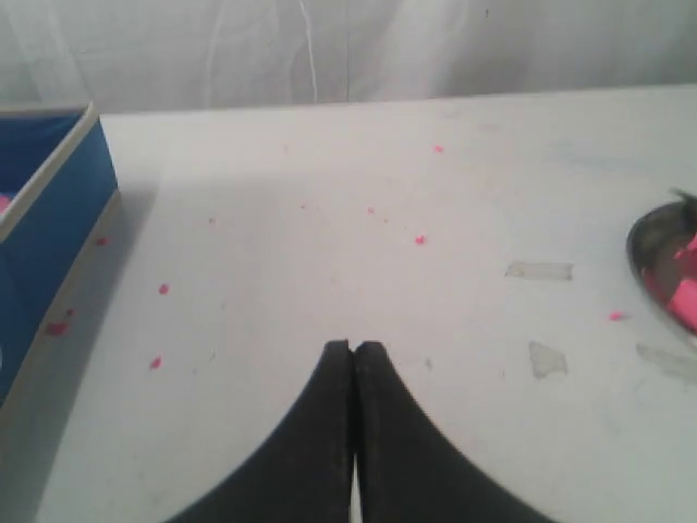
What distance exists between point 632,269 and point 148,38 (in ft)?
2.002

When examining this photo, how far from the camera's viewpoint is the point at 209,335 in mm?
336

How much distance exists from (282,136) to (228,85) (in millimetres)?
170

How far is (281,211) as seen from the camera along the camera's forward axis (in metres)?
0.465

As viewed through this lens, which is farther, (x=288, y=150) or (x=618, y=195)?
(x=288, y=150)

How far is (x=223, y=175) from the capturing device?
52.4cm

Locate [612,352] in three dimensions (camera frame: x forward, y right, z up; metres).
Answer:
(0.325, 0.159, -0.070)

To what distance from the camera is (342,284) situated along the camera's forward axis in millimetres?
378

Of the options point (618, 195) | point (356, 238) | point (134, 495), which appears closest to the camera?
point (134, 495)

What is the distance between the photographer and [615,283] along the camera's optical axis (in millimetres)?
381

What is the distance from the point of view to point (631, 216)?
0.461 meters

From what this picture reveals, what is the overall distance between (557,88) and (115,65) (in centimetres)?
60.3

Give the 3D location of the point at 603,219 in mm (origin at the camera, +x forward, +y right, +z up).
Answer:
(455, 216, 14)

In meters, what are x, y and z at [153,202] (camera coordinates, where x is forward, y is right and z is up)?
(0.477, -0.172, 0.031)

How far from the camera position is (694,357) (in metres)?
0.321

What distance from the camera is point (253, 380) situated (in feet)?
1.002

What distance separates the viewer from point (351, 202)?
48.1 centimetres

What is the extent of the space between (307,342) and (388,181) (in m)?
0.228

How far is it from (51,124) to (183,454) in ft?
1.020

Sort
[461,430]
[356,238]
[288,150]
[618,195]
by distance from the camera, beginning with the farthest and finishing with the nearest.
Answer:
1. [288,150]
2. [618,195]
3. [356,238]
4. [461,430]

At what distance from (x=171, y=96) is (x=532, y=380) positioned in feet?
1.997

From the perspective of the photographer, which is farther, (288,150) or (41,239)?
(288,150)

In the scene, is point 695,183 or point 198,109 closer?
point 695,183
